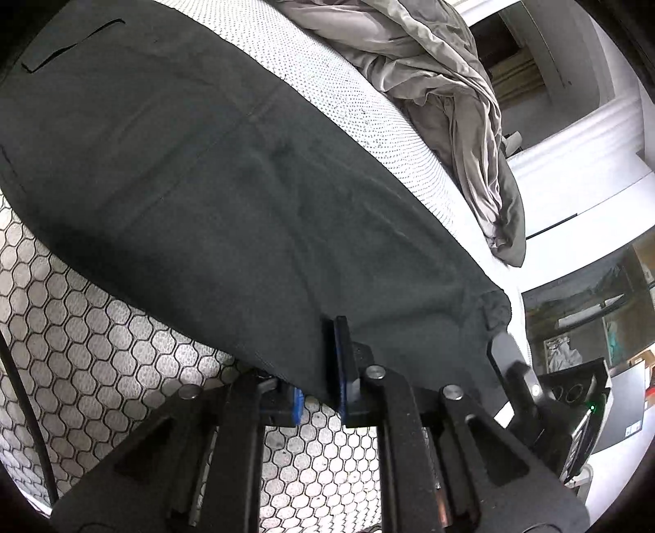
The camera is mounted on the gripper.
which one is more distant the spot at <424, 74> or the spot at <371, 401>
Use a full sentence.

Between the spot at <424, 74> and the spot at <371, 401>, the object deeper in the scene is the spot at <424, 74>.

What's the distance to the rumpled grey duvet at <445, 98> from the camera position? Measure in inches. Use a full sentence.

Looking through the camera, the rumpled grey duvet at <445, 98> is about 20.4 inches away.

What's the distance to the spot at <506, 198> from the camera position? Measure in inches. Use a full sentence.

The estimated depth of the spot at <506, 198> from the camera is 30.1 inches.

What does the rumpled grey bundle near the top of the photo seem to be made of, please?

Soft fabric

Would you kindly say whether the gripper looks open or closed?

The gripper looks open, with its fingers spread apart.

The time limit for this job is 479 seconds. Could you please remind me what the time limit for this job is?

479 seconds

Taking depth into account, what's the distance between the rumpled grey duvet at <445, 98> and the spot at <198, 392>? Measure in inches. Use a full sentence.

The estimated distance from the spot at <198, 392> to the rumpled grey duvet at <445, 98> is 30.4 inches.

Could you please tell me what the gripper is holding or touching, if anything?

A dark grey cloth

